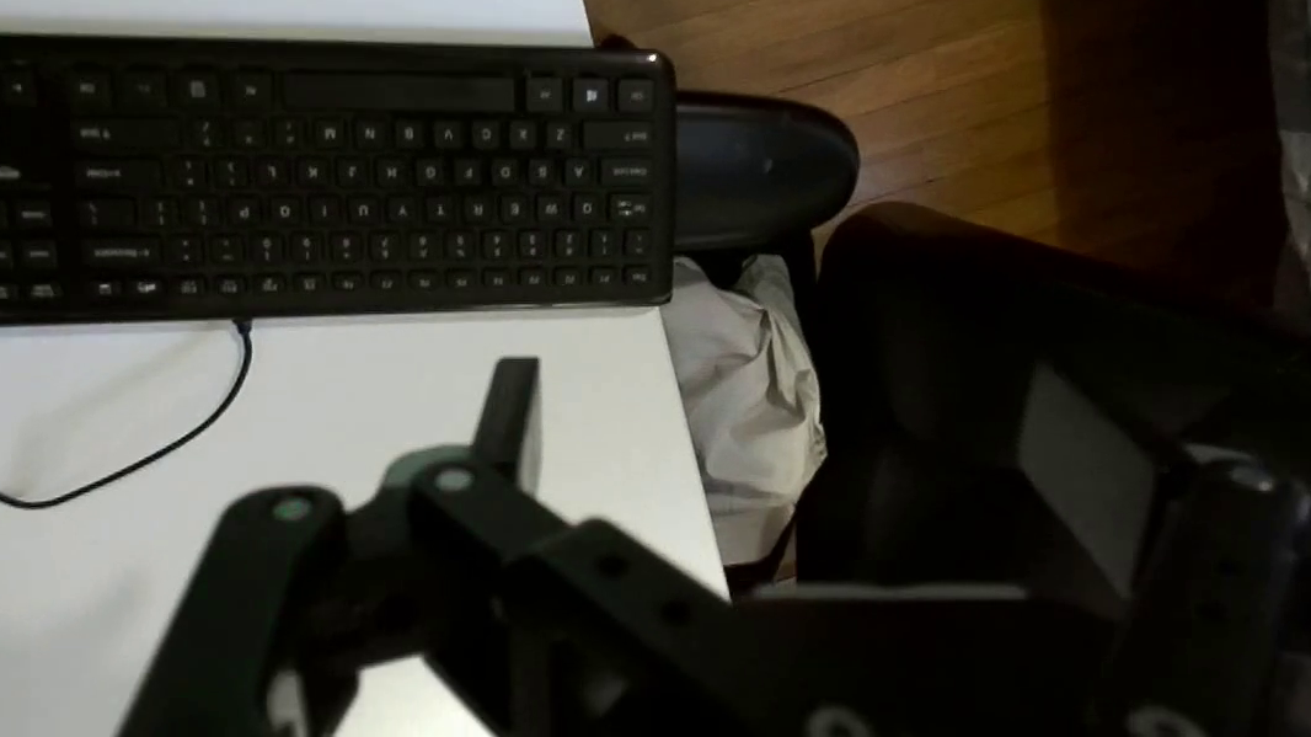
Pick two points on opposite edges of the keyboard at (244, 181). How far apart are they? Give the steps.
Physical size ≈ 13.6 cm
Opposite edges: (244, 41), (244, 316)
Size in the image = 316 − 41 = 275 px
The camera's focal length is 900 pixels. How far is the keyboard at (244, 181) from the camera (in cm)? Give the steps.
Distance from the camera = focal length × physical size ÷ size in the image = 900 × 13.6 ÷ 275 = 44.5 cm
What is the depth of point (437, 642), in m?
0.116
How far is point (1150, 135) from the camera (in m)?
1.364
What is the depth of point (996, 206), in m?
1.356
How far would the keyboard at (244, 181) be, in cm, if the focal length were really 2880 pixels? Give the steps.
Distance from the camera = focal length × physical size ÷ size in the image = 2880 × 13.6 ÷ 275 = 142.4 cm
